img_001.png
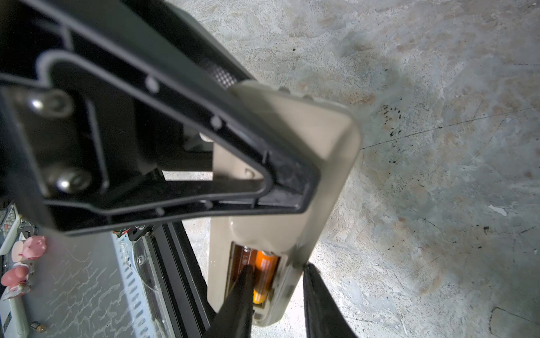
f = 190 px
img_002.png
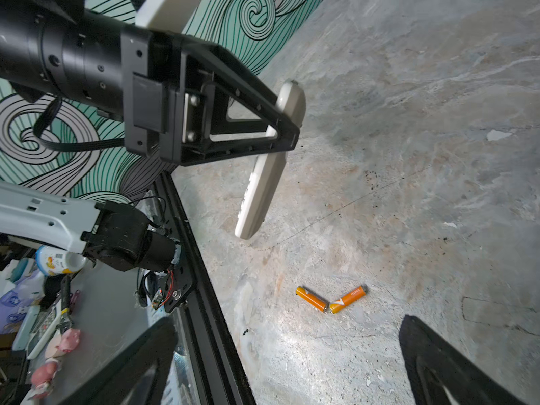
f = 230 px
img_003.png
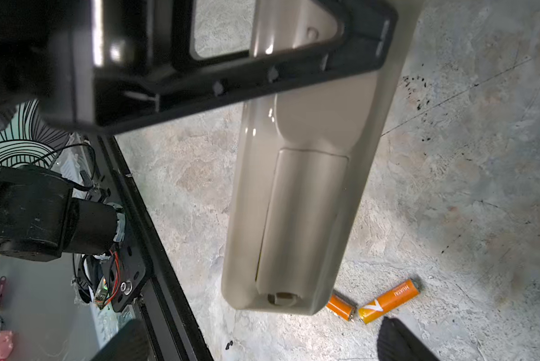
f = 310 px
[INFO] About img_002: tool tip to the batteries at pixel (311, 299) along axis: 13 centimeters.
